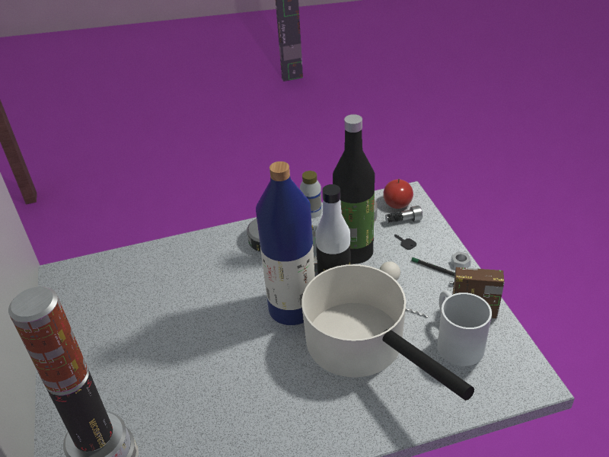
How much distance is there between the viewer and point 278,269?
1096 millimetres

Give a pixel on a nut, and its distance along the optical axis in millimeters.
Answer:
(461, 257), 1280 millimeters

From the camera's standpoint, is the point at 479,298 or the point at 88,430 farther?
the point at 479,298

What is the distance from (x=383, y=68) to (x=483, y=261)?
57.34 inches

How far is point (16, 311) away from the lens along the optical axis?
726 mm

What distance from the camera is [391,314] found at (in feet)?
3.849

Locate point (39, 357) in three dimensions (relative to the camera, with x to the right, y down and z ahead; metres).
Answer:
(-0.300, 0.146, 0.758)

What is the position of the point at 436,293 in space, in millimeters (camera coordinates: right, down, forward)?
(242, 119, 1223)

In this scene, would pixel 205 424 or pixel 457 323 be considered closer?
pixel 205 424

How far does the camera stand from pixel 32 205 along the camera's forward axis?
266.3 cm

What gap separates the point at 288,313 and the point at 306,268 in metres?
0.101

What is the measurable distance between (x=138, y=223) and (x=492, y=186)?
1372 mm

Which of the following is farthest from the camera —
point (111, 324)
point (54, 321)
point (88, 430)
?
point (111, 324)

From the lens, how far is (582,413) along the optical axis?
1816 mm

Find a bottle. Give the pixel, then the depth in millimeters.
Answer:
[312,192], 1363 millimeters

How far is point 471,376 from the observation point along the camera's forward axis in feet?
3.542

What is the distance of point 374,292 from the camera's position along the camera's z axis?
1180mm

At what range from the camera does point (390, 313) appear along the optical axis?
3.859 feet

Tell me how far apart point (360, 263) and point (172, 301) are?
0.364 metres
